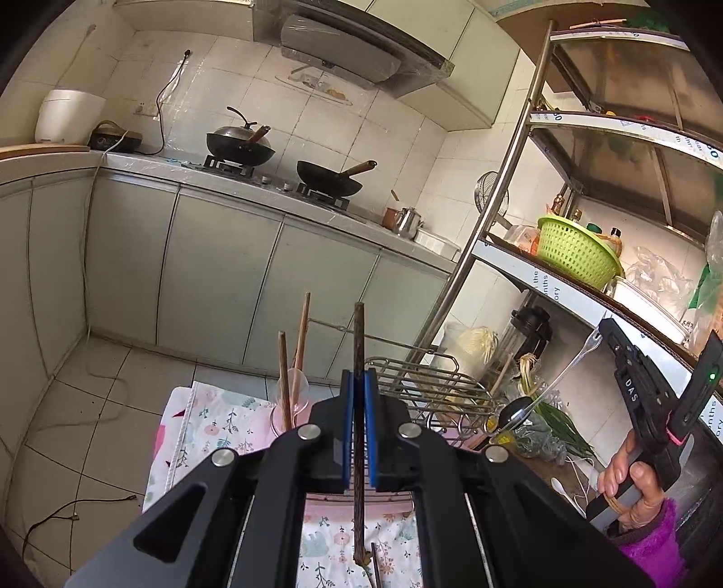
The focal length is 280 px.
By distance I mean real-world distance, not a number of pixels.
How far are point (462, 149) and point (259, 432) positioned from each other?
161.5cm

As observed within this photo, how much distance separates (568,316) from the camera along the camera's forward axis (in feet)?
2.31

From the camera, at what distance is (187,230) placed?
805mm

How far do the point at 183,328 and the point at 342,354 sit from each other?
0.72 m

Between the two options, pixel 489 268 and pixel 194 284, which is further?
pixel 489 268

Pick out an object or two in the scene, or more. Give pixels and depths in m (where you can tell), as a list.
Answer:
- metal spoon [588,343]
- wire dish rack [429,389]
- floral cloth [226,421]: 0.371 m
- green basket [574,253]: 0.382 m
- clear pink cup [297,410]
- dark wooden chopstick [359,335]

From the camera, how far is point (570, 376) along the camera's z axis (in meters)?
0.66

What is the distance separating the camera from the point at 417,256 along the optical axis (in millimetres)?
1146

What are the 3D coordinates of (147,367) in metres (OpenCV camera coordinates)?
(-0.880, 0.250, 0.892)

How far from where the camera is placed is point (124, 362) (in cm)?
83.3

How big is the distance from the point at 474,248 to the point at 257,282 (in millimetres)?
751

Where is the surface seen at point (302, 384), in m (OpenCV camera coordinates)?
(-0.057, 0.076, 0.264)

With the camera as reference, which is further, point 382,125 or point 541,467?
point 382,125

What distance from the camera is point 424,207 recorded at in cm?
154.4

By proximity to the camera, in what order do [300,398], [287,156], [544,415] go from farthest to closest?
[287,156], [544,415], [300,398]

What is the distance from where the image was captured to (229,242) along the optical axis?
2.889ft

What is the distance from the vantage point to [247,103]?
1066 millimetres

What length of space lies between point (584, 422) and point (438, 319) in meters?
0.57
